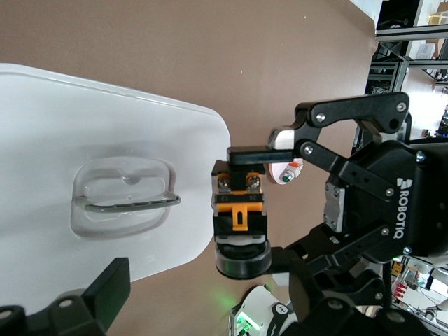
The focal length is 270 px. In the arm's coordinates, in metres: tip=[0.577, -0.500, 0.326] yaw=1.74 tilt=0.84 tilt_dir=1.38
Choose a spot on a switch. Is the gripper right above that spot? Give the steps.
Switch: pixel (240, 213)
Where the gripper would land: (91, 192)
Gap right in the picture: about 0.022 m
Gap up in the picture: about 0.034 m (measured parallel to the ground, though from here the point appears below the landing spot)
Picture right, in the arm's axes = (cos(yaw), sin(yaw)) = (cos(1.74), sin(1.74)) = (-0.168, 0.986)
Picture up, in the arm's axes = (-sin(yaw), cos(yaw)) = (-0.986, -0.168)
Move = gap right * picture right + gap up * picture up = 0.022 * (-0.168, 0.986) + 0.034 * (-0.986, -0.168) = (-0.037, 0.016) m
Target = tip + move = (0.577, -0.500) + (-0.037, 0.016) = (0.540, -0.484) m
Distance to move = sqrt((-0.037)^2 + 0.016^2) = 0.040 m
Lined up (within 0.02 m)? 0.040 >= 0.02, so no
